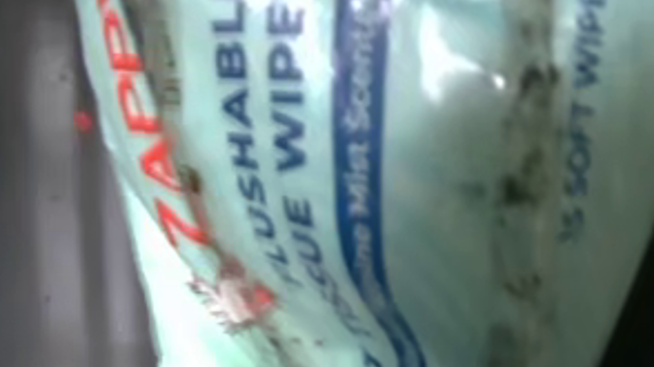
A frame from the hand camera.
foreground pick, point (350, 301) vs point (87, 123)	Point (350, 301).
foreground pick, point (279, 41) vs point (635, 288)	Point (279, 41).
foreground pick, point (107, 216) vs point (221, 201)	Point (221, 201).
range to point (241, 98)	68 mm.
Euclidean point (221, 201)–point (279, 41)	18 mm.
range point (107, 216) to point (241, 98)	70 mm.
